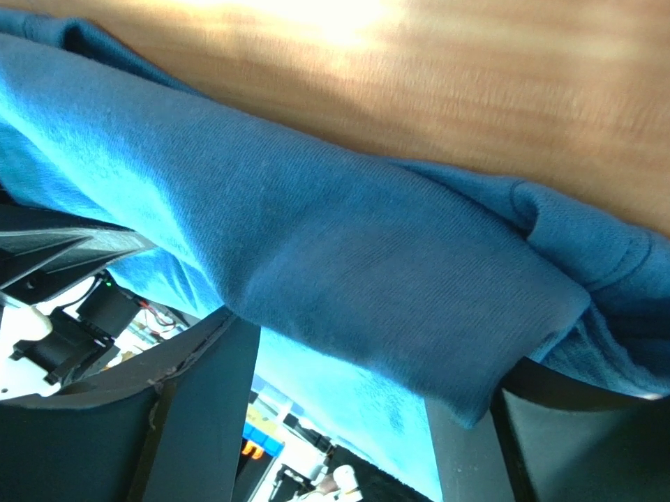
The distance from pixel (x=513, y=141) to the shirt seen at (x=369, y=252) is 3.7 cm.
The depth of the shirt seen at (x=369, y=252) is 9.9 cm.
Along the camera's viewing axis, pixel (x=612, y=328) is 10.0 cm out.
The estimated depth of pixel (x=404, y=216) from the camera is 9.9 cm.
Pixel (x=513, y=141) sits 8.5 cm from the camera.
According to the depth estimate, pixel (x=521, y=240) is 9.5 cm from the camera.
